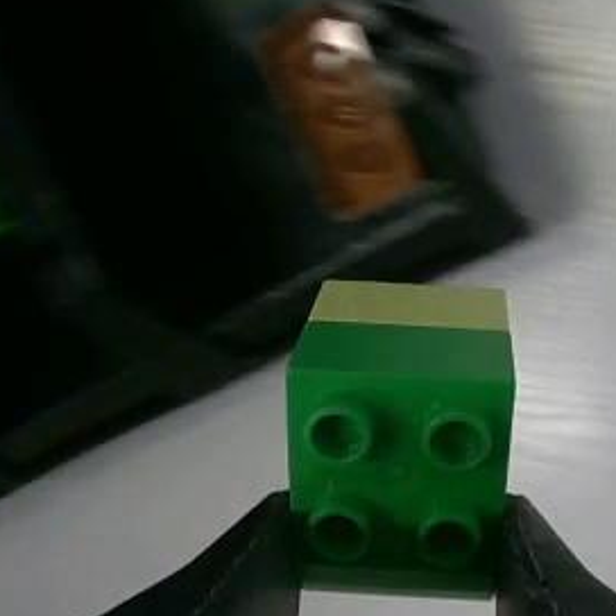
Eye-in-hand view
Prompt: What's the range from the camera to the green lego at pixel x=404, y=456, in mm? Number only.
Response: 129

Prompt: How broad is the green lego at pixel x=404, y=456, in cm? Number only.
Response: 3.2

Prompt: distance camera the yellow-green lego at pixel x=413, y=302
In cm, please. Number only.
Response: 14.9

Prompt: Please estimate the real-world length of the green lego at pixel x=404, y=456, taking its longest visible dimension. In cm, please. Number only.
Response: 4.8

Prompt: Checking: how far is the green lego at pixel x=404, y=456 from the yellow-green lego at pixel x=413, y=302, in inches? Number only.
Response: 1.3

